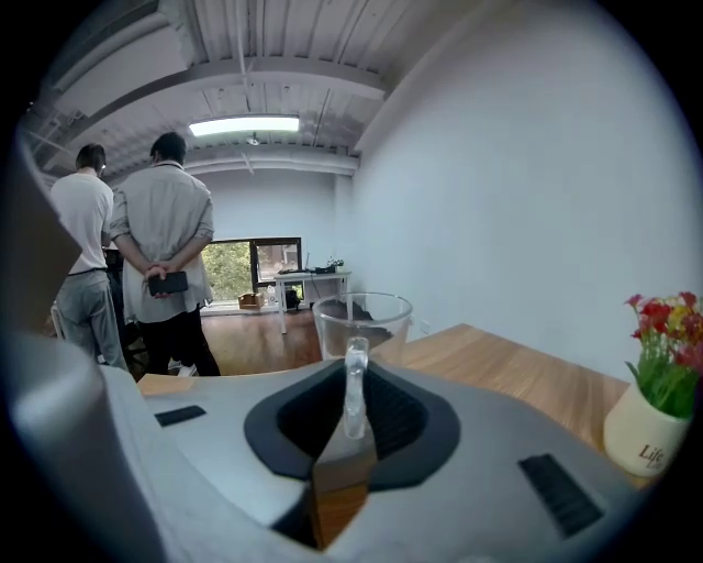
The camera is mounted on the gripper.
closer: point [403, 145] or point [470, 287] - Point [470, 287]
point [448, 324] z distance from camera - 104cm
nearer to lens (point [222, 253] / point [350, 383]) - Point [350, 383]
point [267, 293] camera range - 298cm
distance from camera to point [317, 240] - 312cm
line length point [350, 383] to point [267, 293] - 332cm
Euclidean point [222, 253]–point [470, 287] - 369cm
